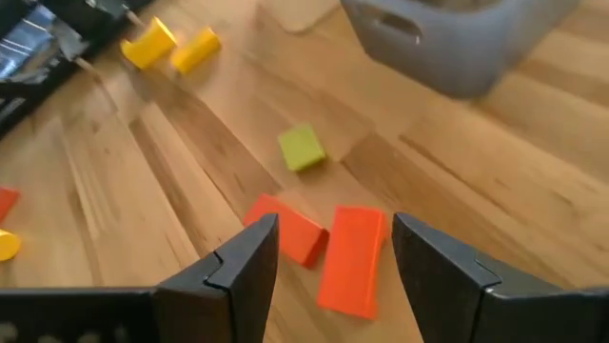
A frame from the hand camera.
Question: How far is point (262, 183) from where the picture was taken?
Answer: 10.1 inches

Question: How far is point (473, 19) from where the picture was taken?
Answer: 6.1 inches

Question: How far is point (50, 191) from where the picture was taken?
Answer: 14.6 inches

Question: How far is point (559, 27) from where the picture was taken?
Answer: 8.7 inches

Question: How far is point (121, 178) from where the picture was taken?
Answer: 13.1 inches

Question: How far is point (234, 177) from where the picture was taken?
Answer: 10.6 inches

